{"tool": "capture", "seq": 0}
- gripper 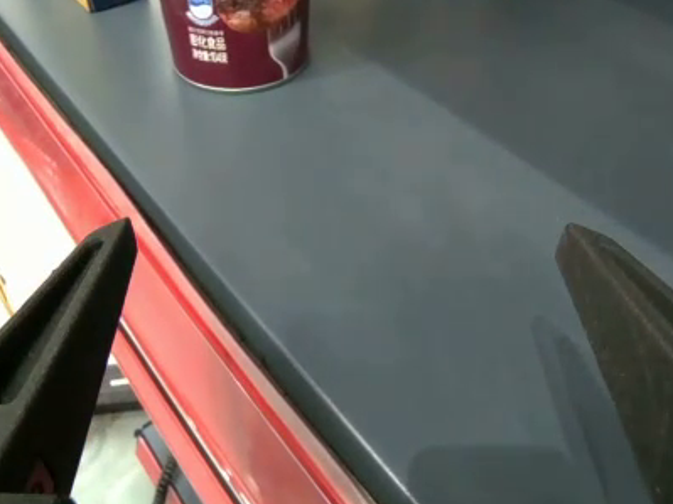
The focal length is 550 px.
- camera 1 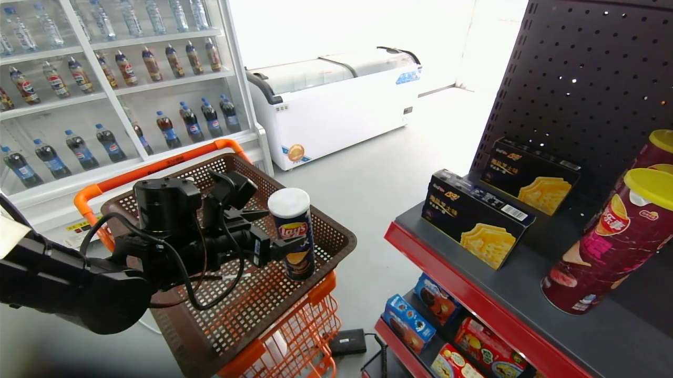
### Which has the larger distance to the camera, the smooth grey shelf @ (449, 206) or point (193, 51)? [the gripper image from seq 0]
point (193, 51)

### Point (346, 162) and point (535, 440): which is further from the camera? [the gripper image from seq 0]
point (346, 162)

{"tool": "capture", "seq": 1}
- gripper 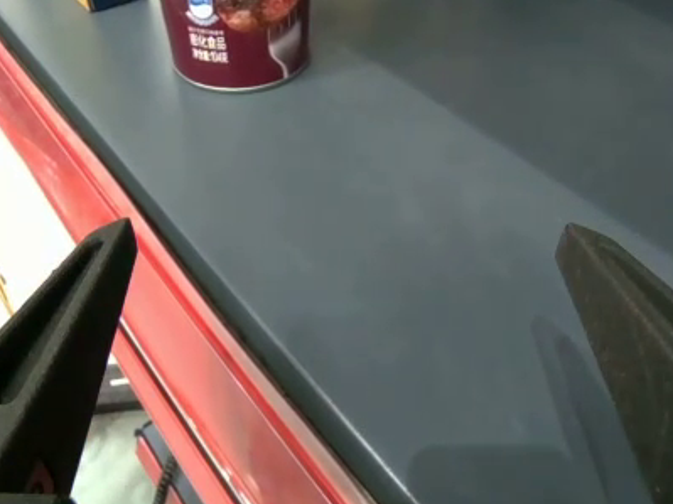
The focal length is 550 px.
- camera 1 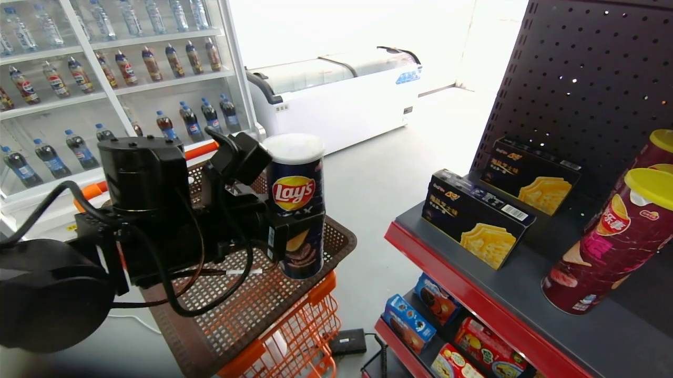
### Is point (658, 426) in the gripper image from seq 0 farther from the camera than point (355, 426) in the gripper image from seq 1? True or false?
false

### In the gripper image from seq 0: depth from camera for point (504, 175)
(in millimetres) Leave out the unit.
228

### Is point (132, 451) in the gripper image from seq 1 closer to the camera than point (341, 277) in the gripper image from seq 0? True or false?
false

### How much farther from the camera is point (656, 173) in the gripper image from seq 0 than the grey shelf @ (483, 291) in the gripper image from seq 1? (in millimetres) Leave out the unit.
47

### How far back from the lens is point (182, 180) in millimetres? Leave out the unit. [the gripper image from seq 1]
218

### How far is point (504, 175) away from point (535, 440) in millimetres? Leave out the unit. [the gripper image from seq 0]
112

